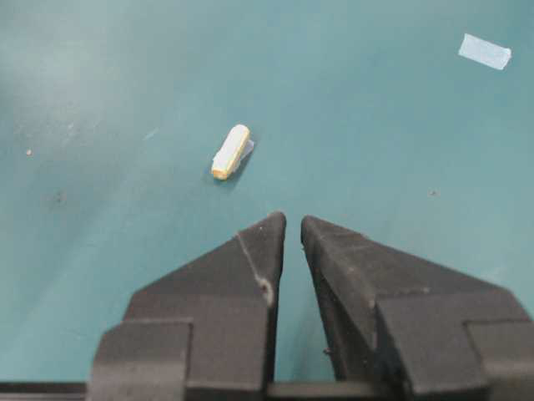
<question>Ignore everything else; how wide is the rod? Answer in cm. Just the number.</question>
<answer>1.2</answer>
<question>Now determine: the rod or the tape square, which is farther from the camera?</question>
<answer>tape square</answer>
